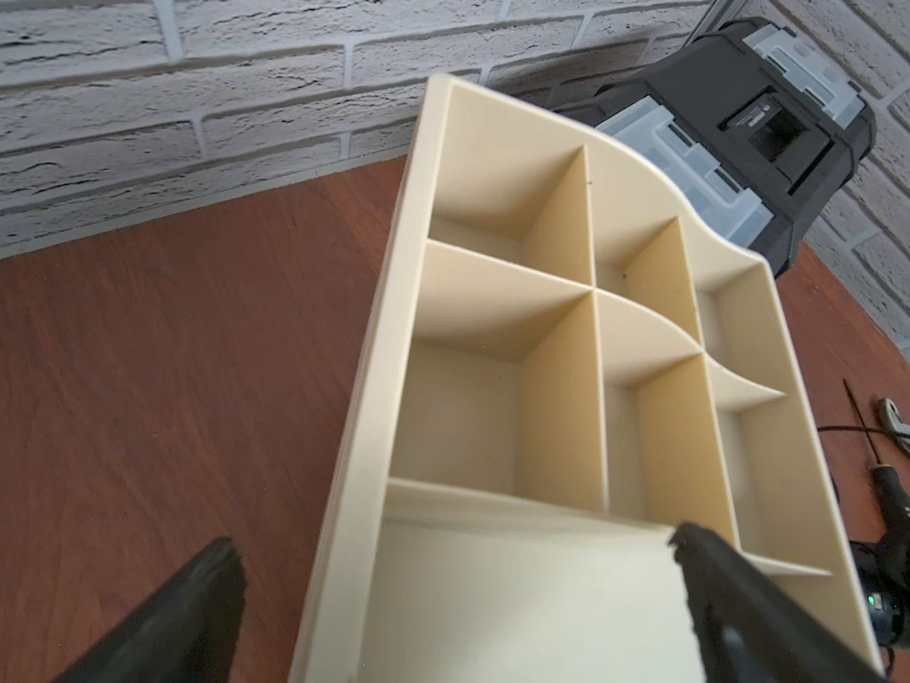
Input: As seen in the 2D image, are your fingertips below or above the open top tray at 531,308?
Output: In the 2D image, the fingertips are below the open top tray at 531,308.
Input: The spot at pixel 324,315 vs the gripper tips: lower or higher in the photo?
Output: In the photo, the spot at pixel 324,315 appears higher than the gripper tips.
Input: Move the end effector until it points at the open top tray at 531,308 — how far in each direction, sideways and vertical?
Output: Roughly 2 cm right and 1 cm up.
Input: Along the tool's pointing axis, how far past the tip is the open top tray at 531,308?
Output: About 8 cm.
